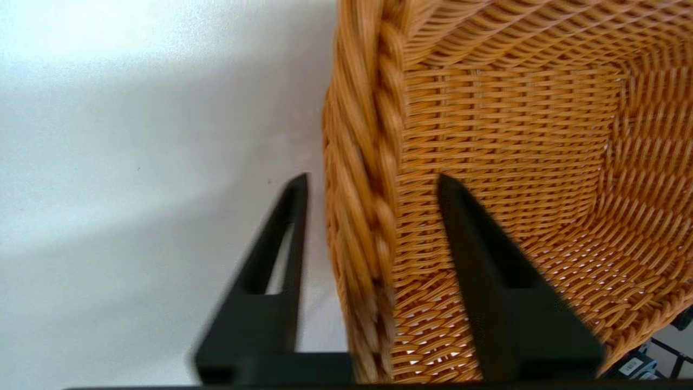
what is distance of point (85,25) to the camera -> 10.3 cm
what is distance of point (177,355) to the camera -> 15.2 cm
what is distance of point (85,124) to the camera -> 11.1 cm
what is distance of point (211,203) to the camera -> 14.0 cm
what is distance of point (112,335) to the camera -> 13.6 cm
